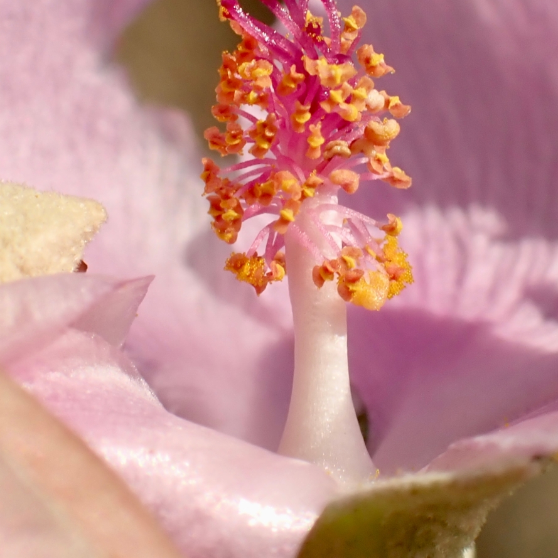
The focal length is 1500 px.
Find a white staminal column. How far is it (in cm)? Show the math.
Location: (321, 368)
Edge pixels: (303, 203), (334, 476)
Size in pixels = sqrt((334 - 303)^2 + (476 - 203)^2) = 275 px
Physical size ≈ 1.1 cm
Distance = focal length * physical size / size in pixels = 1500 * 1.1 / 275 = 6.0 cm
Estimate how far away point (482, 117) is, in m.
0.07
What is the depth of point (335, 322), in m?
0.06
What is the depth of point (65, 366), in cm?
4.8
